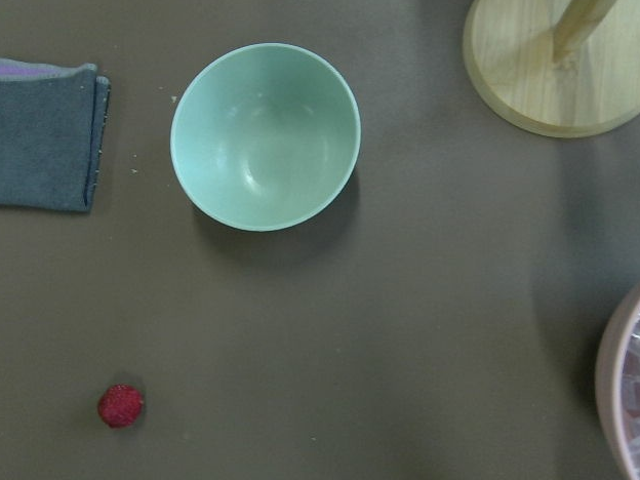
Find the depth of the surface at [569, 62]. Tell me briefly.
The surface at [569, 62] sits 13.7in from the camera.
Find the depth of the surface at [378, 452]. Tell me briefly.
The surface at [378, 452] sits 13.5in from the camera.
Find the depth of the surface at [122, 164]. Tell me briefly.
The surface at [122, 164] sits 15.8in from the camera.
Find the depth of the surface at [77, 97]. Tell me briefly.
The surface at [77, 97] sits 15.8in from the camera.
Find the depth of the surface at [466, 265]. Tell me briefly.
The surface at [466, 265] sits 13.8in from the camera.
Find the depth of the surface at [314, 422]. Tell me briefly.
The surface at [314, 422] sits 13.9in from the camera.
